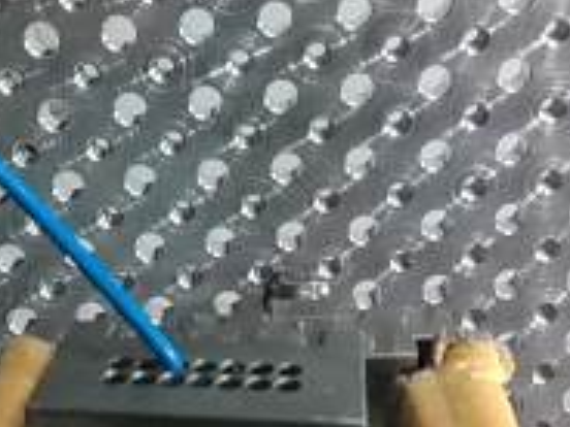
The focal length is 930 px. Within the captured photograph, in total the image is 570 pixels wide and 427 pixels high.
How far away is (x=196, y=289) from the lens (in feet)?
0.87

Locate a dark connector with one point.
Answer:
(199, 416)

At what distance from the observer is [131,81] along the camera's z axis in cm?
24.2

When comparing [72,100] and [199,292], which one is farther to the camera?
[199,292]

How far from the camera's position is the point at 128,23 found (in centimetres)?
23.6

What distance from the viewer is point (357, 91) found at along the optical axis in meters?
0.24

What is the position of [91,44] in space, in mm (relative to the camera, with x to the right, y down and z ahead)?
(-50, -43, 238)

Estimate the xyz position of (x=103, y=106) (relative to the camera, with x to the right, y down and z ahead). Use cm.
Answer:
(-4.8, -2.8, 24.4)

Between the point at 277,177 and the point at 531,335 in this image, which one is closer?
the point at 277,177

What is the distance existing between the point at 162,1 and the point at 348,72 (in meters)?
0.05

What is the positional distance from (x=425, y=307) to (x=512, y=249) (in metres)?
0.03

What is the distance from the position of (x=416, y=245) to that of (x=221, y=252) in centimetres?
5.5

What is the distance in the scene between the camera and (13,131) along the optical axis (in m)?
0.25

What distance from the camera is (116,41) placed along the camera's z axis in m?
0.24

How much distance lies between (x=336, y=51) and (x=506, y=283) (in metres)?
0.08

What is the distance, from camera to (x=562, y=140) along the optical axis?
252 millimetres

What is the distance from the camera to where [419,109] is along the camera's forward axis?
0.813ft
